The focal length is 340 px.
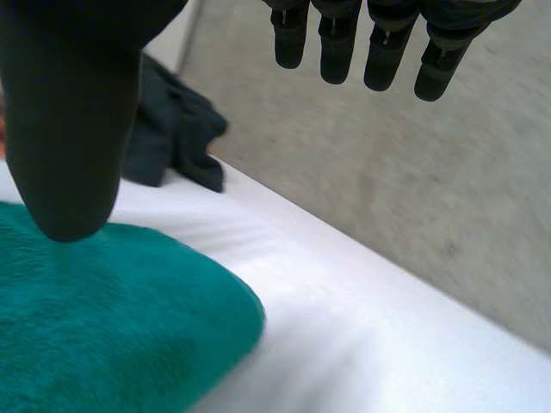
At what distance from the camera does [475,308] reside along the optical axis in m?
0.551

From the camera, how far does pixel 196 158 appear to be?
568 mm

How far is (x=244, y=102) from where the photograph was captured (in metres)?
0.802

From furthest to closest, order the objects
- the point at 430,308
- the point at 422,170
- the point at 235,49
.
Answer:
1. the point at 235,49
2. the point at 422,170
3. the point at 430,308

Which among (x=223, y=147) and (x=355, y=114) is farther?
(x=223, y=147)

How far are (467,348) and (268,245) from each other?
27.9 centimetres

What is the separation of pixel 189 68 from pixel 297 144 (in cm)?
39.9

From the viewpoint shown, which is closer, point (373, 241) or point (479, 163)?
point (479, 163)

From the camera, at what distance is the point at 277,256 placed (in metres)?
0.447

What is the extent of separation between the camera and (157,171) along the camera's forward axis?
0.496m

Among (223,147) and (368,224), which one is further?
(223,147)

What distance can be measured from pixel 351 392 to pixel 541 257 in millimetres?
417

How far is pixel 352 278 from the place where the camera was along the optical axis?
0.477 metres

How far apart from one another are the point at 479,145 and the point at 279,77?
0.420 metres

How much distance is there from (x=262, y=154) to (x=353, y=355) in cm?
54.0

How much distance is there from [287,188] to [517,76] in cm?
44.3

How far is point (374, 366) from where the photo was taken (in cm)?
30.8

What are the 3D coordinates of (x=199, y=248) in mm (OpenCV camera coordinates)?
(-83, 50, 385)

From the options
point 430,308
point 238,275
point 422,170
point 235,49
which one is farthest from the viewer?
point 235,49

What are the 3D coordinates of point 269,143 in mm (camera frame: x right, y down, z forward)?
(-6, -136, 765)

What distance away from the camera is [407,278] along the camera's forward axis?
1.887ft

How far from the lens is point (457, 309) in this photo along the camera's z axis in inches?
20.79

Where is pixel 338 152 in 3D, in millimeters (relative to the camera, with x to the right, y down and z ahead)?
(131, -101, 675)
